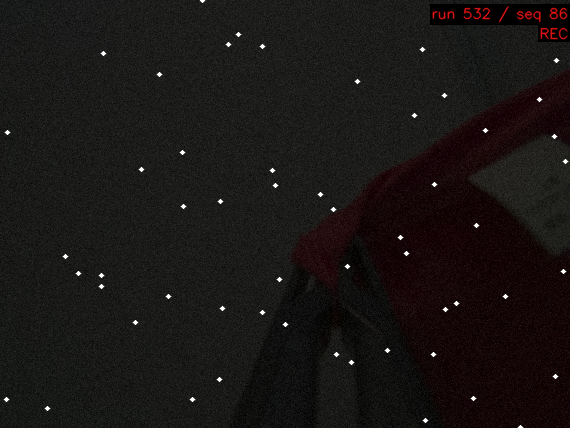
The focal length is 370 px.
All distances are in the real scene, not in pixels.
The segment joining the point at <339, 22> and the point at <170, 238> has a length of 32.1 centimeters.
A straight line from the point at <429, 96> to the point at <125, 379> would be 49.3 centimeters long.
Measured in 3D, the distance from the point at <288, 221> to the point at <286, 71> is 17.6 centimeters.
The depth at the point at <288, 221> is 45.2 centimeters.
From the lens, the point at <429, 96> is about 44.6 centimeters away.
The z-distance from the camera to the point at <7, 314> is 44.0 centimeters.
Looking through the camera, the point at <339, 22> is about 43.6 centimeters away.
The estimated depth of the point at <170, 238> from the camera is 44.7 centimeters.
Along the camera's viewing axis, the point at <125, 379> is 44.4 centimeters out.
